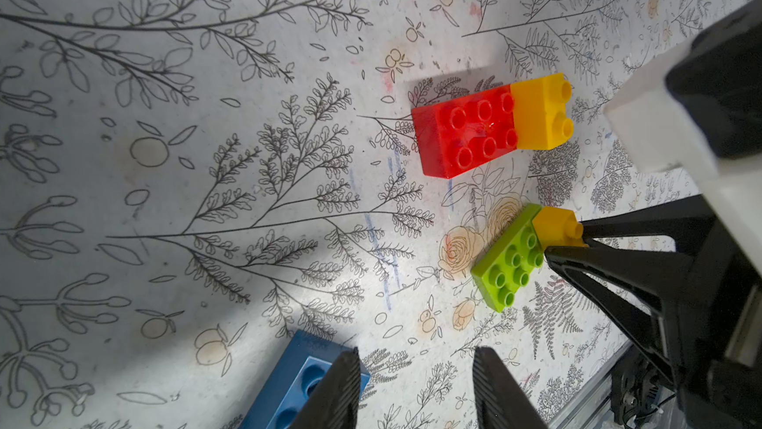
Query: Where, left or right, would the lime-green studded brick at pixel <513, 256> be in a top-bottom flipped copy of the picture?
Result: right
Query: Hit the lime-green studded brick at pixel <513, 256> from its left side, as seen in the image: would it move toward the picture's middle?
Result: no
Query: If a laser dot intended for the red rectangular plastic brick at pixel <466, 134> fell on the blue brick at pixel <309, 355>, would the dot be off to the left or right of where it should be?
Result: left
Query: If the blue brick at pixel <309, 355> and the red rectangular plastic brick at pixel <466, 134> were both pushed leftward across the camera's view, which of the red rectangular plastic brick at pixel <466, 134> or the blue brick at pixel <309, 355> would be in the lead?
Result: the blue brick
Query: If this photo were converted to a disparity image with closer points shown lighter, which would be lighter, the blue brick at pixel <309, 355> or the lime-green studded brick at pixel <513, 256>?
Result: the blue brick
